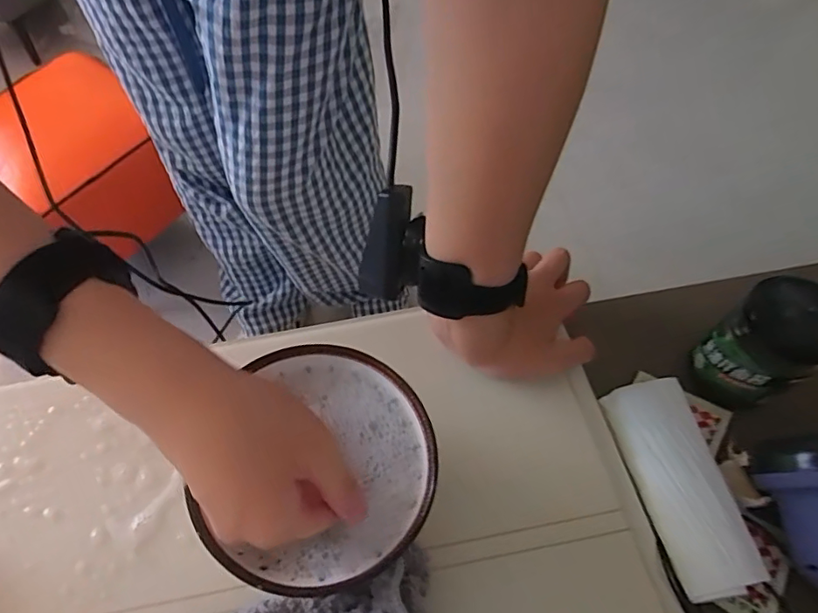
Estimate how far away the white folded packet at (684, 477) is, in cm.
33.8
